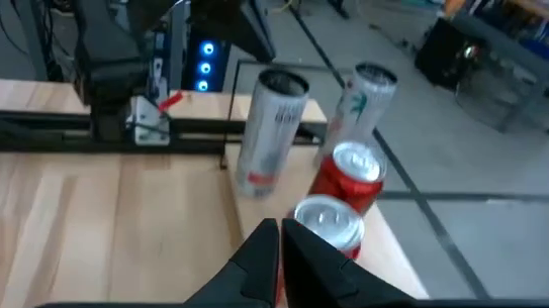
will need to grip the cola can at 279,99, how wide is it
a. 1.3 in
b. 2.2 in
b
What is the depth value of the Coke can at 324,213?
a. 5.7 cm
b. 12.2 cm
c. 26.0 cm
c
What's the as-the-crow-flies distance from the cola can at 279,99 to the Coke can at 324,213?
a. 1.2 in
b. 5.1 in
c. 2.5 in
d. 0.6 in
b
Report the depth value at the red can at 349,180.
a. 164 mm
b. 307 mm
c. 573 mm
b
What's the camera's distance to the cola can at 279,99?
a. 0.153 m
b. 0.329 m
b
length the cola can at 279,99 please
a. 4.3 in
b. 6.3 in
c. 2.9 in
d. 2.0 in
b
